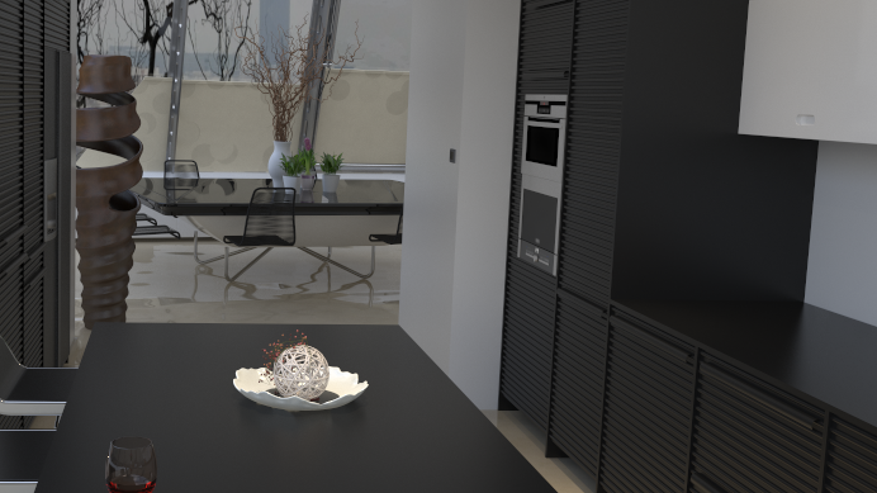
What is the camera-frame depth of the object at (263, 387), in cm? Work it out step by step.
Opposite edges: (233, 386), (368, 384)
True size across the line of sight ≈ 34.0 cm
Size in pixels = √((368 − 233)² + (386 − 384)²) = 135 px
Focal length ≈ 1120 px
Distance = focal length × true size ÷ size in pixels = 1120 × 34.0 ÷ 135 = 282.1 cm
